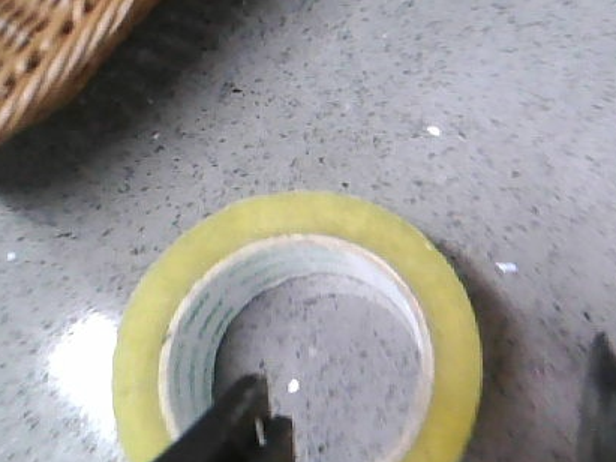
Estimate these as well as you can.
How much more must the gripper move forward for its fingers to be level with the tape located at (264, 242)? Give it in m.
0.117m

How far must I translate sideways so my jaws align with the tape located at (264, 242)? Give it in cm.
5.2cm to the left

